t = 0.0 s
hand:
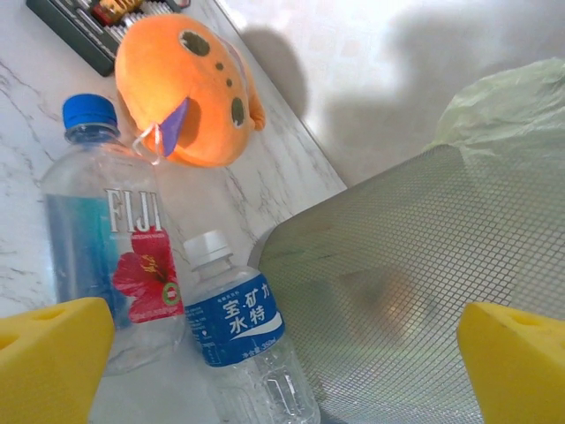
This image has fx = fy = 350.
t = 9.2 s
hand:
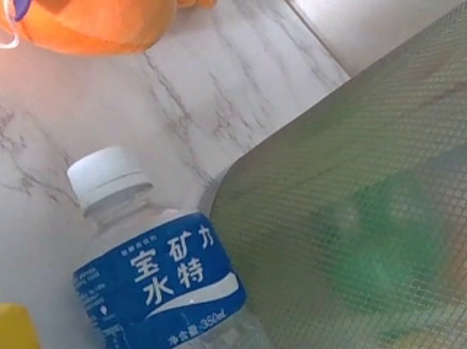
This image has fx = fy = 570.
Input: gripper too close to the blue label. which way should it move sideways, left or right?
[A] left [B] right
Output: B
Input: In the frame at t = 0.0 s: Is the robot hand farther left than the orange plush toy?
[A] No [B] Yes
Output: A
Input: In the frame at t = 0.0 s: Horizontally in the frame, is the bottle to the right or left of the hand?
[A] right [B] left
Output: B
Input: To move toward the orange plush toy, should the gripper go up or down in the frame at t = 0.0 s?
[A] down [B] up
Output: B
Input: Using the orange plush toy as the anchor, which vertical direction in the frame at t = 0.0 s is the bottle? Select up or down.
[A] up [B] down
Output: B
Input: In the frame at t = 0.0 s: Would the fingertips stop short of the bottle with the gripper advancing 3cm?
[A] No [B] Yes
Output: B
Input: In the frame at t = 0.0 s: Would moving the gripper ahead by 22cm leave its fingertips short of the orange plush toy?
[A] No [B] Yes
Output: A
